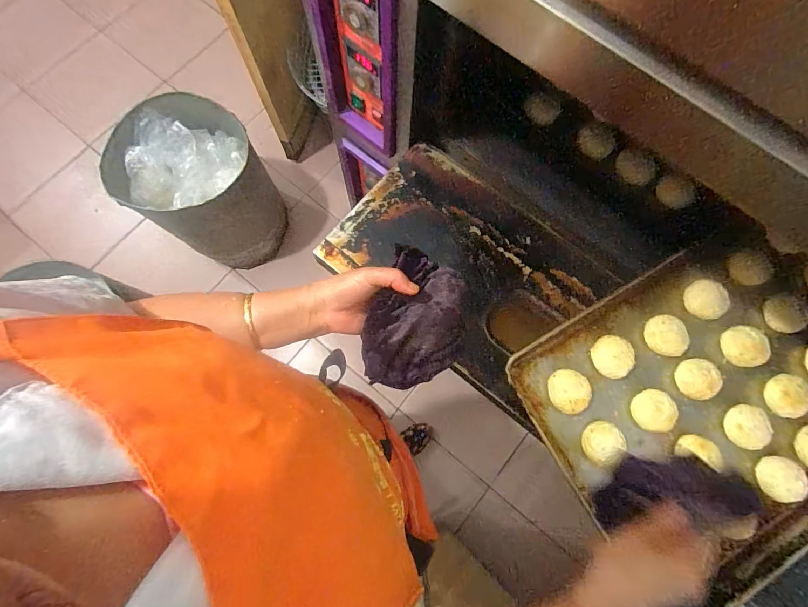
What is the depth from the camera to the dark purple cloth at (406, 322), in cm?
44.8
